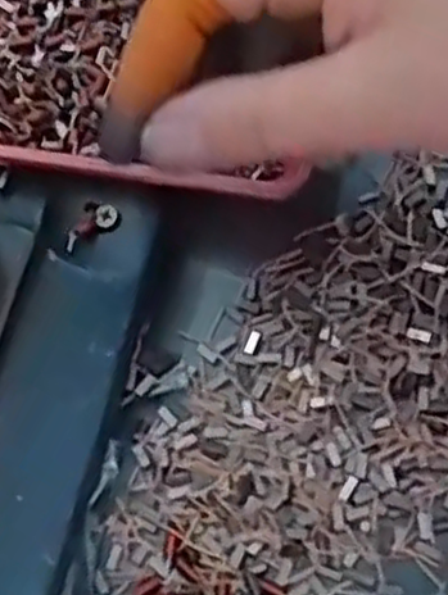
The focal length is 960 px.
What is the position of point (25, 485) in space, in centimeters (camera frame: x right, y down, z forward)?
(-5.8, 5.5, 28.7)

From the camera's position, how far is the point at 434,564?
0.926 feet

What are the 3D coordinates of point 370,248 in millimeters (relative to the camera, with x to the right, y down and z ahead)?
(49, -17, 318)

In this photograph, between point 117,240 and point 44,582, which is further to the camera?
point 117,240

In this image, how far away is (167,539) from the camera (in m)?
0.29

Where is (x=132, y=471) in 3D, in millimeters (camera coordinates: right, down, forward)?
(-29, 54, 306)

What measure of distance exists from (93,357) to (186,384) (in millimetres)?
32

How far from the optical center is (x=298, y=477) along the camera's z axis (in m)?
0.30

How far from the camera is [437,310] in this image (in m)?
0.31

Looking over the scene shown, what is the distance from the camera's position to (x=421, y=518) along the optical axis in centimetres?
28.6

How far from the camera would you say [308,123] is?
0.730ft

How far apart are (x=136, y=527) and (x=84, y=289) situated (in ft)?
0.25

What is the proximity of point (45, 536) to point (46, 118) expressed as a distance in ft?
0.47

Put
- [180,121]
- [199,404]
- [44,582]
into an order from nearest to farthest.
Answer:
[180,121], [44,582], [199,404]

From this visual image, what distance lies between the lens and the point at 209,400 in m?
0.31

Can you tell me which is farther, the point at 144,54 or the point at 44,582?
the point at 44,582

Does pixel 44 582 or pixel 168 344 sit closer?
pixel 44 582

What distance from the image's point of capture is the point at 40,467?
29.0 cm

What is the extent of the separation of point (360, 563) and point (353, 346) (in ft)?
0.22

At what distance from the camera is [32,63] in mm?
343

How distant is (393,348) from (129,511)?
9.7 cm

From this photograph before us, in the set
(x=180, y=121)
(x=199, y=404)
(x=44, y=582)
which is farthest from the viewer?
(x=199, y=404)
